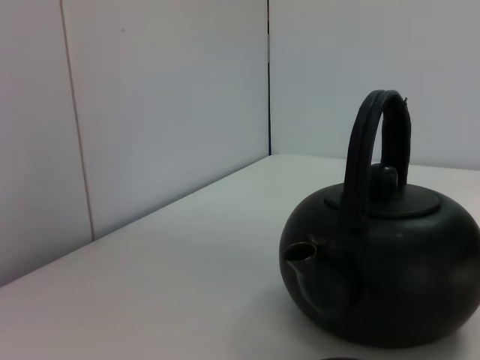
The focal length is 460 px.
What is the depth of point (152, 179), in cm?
56.7
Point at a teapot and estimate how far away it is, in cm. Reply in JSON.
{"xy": [390, 278], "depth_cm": 26.3}
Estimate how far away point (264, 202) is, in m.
0.580
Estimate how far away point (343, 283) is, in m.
0.264
